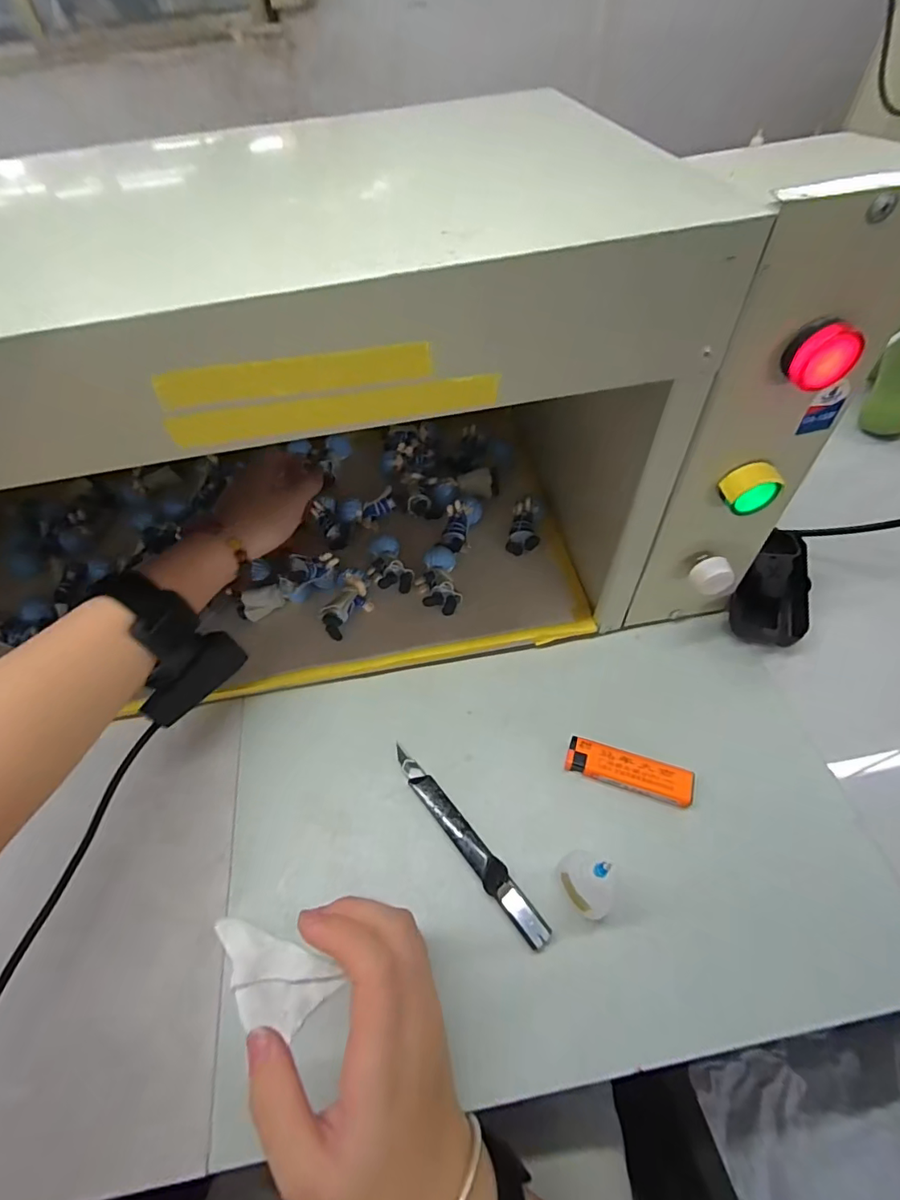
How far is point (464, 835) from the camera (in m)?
0.31
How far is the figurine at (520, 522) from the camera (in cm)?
43.9
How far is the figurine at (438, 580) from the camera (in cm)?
42.6
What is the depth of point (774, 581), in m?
0.38
